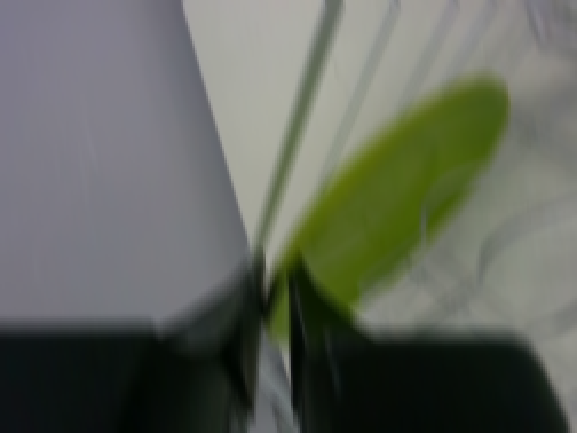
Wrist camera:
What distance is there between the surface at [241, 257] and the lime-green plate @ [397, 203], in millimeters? 313 millimeters
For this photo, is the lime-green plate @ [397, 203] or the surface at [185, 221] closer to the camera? the lime-green plate @ [397, 203]
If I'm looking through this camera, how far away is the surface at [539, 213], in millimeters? 187 millimeters
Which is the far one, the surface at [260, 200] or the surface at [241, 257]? the surface at [241, 257]
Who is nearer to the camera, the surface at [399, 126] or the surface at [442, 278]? the surface at [399, 126]
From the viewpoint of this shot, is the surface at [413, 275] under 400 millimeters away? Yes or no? yes
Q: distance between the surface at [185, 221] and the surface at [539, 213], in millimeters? 340 millimeters
